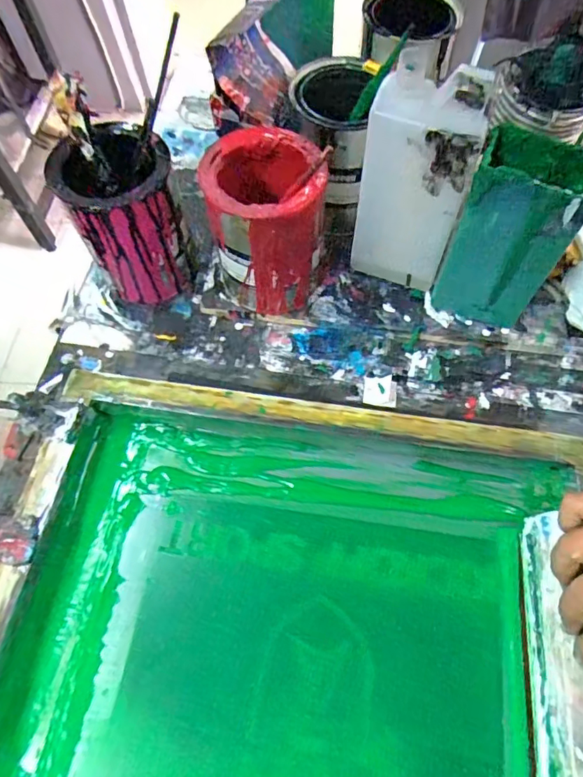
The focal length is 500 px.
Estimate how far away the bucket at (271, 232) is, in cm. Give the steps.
Edges: (263, 126), (263, 316)
Actual size ≈ 18.9 cm
Size in the image = 316 − 126 = 190 px
Depth = focal length × actual size / size in the image = 500 × 18.9 / 190 = 49.7 cm
